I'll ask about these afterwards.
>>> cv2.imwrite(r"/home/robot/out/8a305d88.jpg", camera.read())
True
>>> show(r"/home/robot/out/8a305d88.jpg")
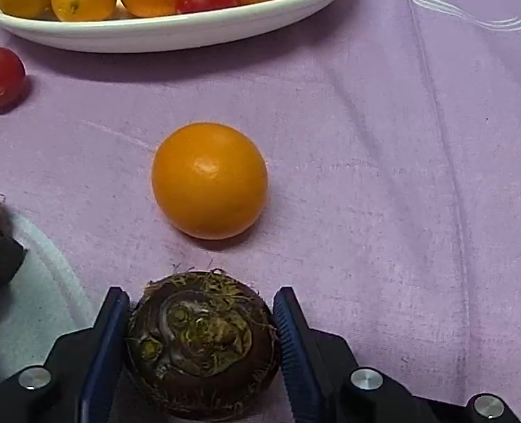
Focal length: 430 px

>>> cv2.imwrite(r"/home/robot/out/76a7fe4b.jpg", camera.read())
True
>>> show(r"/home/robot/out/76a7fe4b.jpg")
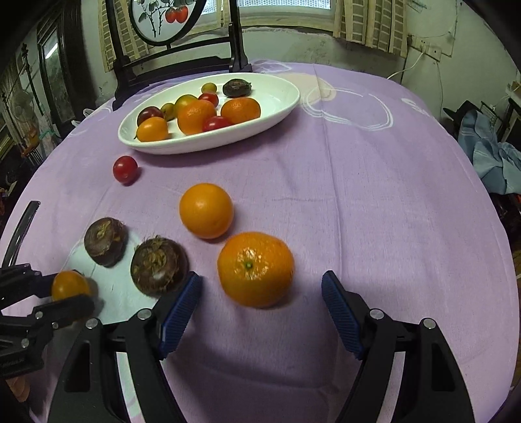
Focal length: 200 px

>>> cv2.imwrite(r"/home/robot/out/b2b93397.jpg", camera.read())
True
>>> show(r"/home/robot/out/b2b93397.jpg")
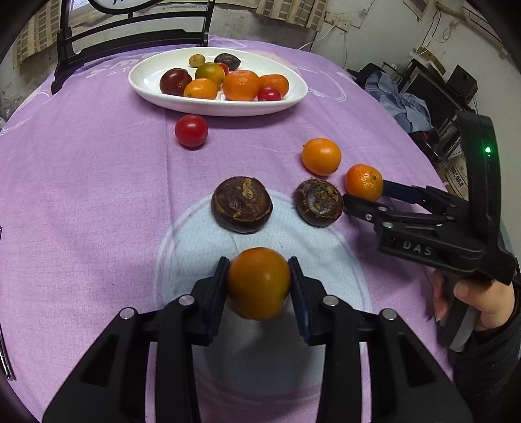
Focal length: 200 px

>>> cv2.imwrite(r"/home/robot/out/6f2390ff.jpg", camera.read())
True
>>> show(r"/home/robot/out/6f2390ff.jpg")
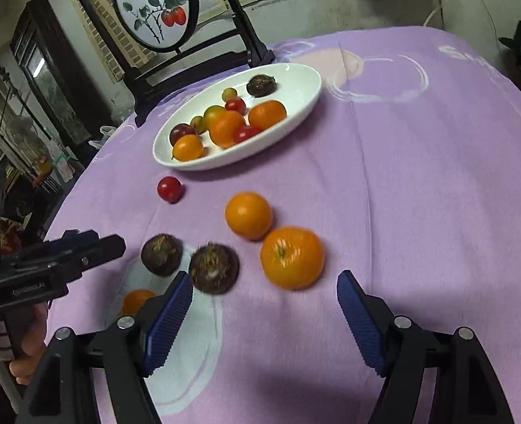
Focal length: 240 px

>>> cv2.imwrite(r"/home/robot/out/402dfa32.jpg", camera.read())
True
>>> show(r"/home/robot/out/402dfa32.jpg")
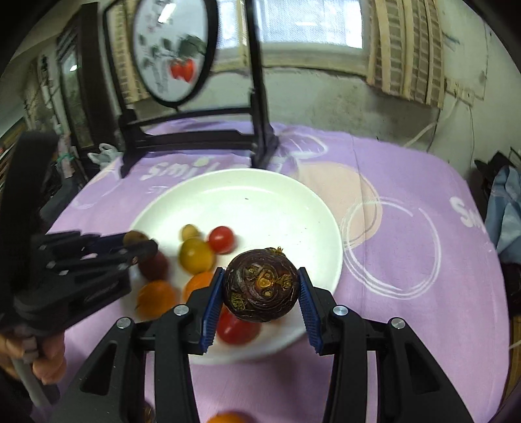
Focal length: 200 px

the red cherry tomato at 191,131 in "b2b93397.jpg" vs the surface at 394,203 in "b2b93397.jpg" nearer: red cherry tomato at 191,131 in "b2b93397.jpg"
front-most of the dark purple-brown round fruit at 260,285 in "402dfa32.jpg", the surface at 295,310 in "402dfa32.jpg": dark purple-brown round fruit at 260,285 in "402dfa32.jpg"
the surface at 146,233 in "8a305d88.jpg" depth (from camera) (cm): 14.5
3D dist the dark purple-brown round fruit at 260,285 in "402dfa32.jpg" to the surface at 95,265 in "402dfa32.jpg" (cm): 10.7
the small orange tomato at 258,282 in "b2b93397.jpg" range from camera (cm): 9.5
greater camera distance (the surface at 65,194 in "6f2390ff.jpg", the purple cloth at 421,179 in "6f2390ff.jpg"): surface at 65,194 in "6f2390ff.jpg"
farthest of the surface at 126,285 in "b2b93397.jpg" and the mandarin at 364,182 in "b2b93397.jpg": mandarin at 364,182 in "b2b93397.jpg"
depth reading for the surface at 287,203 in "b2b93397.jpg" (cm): 16.3
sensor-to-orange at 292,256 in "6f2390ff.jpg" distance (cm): 14.4
